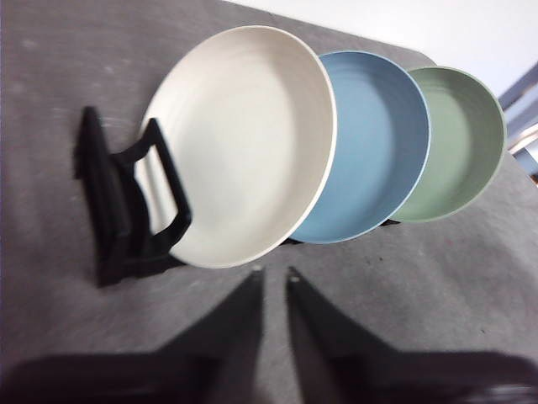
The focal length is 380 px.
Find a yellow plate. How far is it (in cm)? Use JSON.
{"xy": [244, 151], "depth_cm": 33.7}
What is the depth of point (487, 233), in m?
0.634
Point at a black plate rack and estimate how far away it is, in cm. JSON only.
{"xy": [109, 210], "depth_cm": 26.2}
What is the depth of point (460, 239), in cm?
58.6
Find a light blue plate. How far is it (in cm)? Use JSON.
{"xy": [378, 143], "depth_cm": 37.7}
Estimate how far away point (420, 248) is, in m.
0.527
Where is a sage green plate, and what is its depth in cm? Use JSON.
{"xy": [458, 135], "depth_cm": 47.2}
